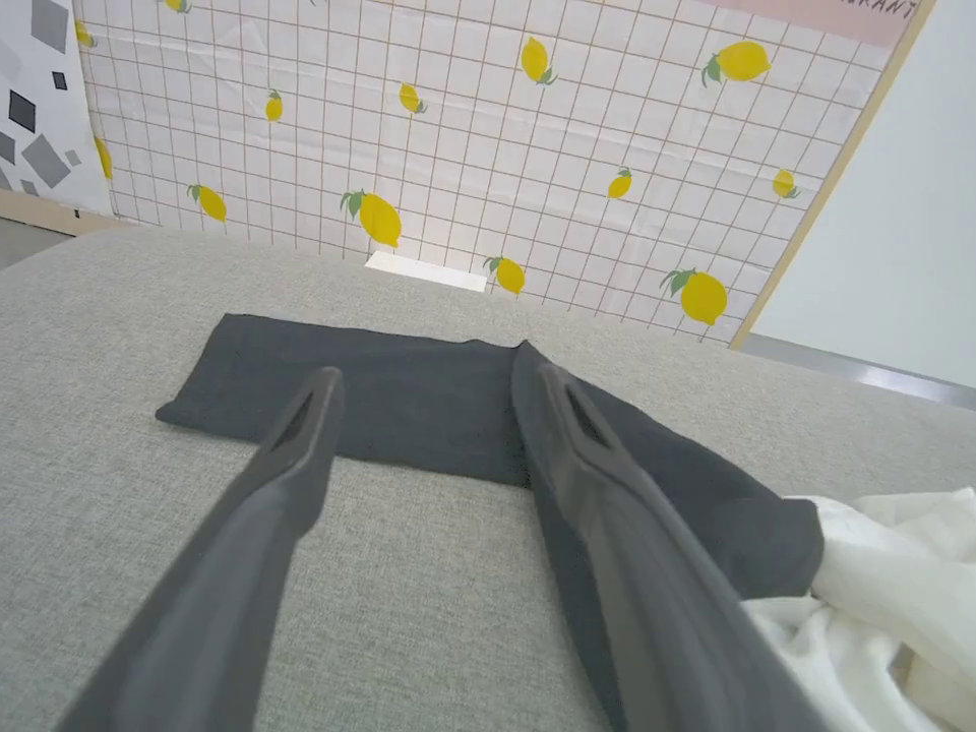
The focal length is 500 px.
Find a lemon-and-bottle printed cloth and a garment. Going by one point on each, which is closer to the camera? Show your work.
Lemon-and-bottle printed cloth: at (577, 148), depth ≈ 80.0 cm
Garment: at (428, 387), depth ≈ 29.5 cm
Comparison: 29.5 < 80.0
Closer to the camera: garment
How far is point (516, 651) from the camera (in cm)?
18.1
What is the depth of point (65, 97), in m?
0.935
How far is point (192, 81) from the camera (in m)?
0.874
